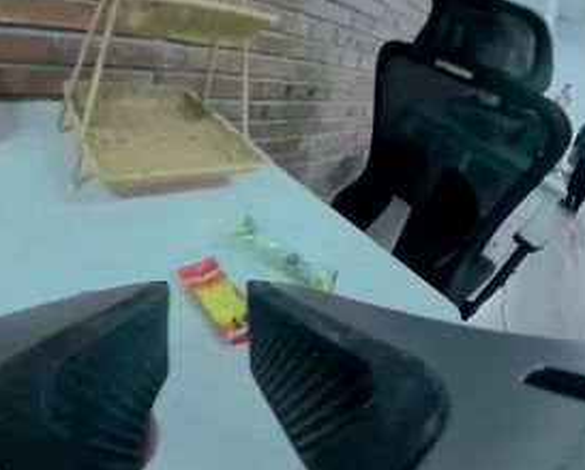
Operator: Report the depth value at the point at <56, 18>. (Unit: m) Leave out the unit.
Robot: 0.320
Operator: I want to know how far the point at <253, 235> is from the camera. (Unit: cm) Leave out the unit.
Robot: 32.8
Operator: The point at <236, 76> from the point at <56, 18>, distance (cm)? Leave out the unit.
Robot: 41.3
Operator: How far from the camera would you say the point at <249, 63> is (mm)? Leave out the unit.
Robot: 662
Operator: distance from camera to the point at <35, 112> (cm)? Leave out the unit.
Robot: 36.0
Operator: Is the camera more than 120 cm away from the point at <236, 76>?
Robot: Nope.
